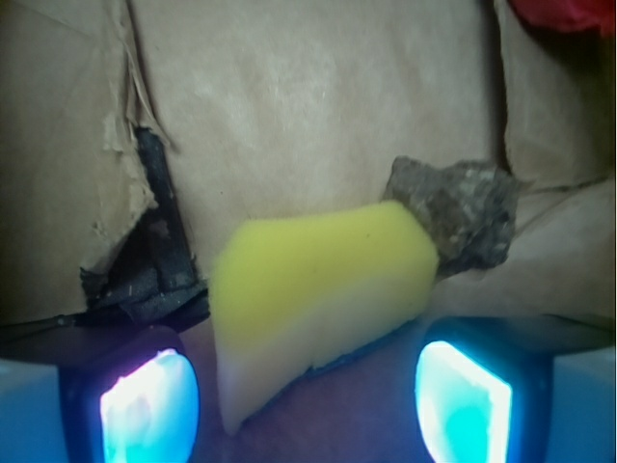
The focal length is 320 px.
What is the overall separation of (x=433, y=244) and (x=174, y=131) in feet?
0.26

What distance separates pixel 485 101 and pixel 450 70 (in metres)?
0.01

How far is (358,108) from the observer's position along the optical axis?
9.4cm

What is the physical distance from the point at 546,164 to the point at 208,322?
11.7cm

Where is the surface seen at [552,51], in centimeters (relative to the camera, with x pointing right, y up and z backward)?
(8.3, 5.9, -9.2)

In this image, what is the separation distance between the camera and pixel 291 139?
3.72 inches

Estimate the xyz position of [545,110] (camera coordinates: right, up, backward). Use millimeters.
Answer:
(78, 39, -92)

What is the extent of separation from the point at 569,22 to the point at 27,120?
6.36 inches

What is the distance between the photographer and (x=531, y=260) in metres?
0.10

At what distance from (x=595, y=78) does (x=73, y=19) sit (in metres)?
0.17

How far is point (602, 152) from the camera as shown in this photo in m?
0.10

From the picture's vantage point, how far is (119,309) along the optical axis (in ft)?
0.29

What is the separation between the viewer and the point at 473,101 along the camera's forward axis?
96mm

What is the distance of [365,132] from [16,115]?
107mm

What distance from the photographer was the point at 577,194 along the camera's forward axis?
3.79 inches

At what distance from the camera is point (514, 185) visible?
0.08 meters

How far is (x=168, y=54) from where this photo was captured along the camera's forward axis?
8.9cm

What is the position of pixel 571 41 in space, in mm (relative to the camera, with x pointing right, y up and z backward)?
(93, 65, -93)
